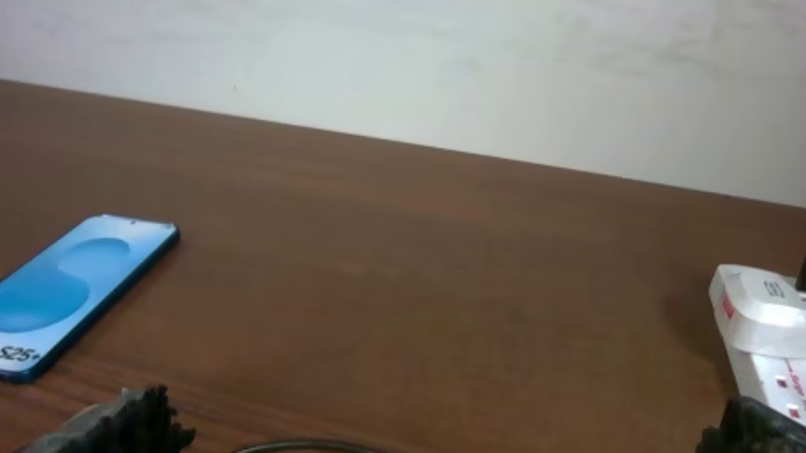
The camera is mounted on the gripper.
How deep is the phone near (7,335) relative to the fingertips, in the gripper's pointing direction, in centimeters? 18.9 cm
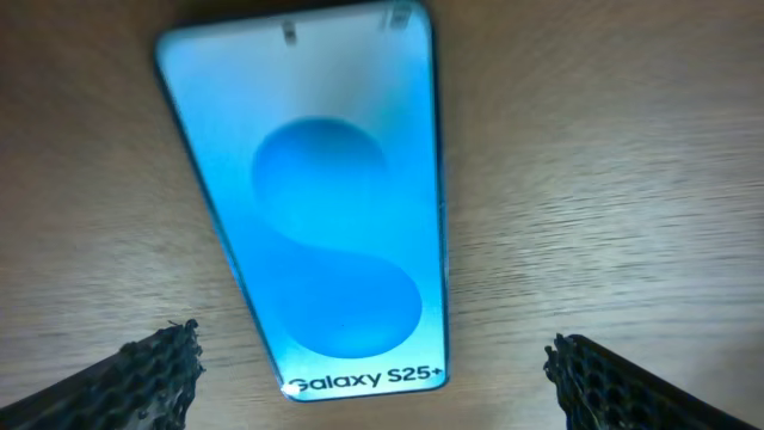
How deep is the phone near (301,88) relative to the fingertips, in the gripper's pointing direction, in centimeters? 3.7 cm
